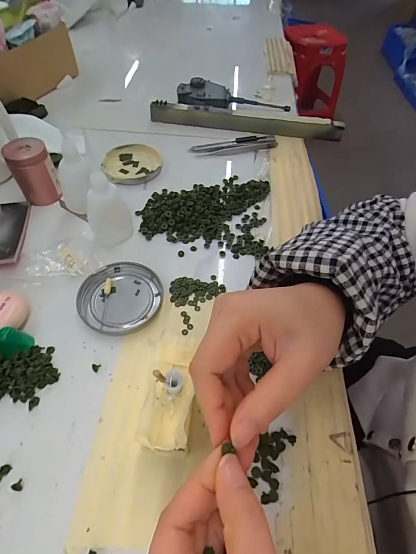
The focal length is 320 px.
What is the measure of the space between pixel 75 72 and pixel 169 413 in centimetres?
64.1

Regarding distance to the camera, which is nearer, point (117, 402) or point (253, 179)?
point (117, 402)

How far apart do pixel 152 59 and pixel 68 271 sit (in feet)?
3.306

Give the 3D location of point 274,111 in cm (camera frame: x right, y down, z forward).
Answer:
(11.4, -28.7, 54.7)

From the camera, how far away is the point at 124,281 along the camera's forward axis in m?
0.324

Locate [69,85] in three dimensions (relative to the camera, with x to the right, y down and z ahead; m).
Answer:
(-0.248, -0.344, 0.567)

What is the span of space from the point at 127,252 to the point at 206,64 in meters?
0.941

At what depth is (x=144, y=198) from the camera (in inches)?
15.61

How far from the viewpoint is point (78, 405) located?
25.1 cm

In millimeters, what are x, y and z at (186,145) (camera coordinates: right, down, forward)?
(-32, -196, 470)

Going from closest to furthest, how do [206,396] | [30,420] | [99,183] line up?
1. [206,396]
2. [30,420]
3. [99,183]

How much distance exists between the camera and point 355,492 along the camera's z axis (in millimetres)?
224

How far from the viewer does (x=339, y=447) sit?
241mm

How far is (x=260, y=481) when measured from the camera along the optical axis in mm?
226

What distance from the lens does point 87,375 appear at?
0.873 ft

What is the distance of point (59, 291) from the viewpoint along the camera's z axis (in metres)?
0.306

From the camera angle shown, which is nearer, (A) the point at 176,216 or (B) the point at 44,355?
(B) the point at 44,355

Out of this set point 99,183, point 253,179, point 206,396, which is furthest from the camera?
point 253,179

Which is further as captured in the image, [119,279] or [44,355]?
[119,279]

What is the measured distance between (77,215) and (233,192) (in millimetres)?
195

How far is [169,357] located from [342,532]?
166 mm

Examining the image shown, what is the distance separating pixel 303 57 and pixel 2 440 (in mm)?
2040

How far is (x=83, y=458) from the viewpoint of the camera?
9.02 inches
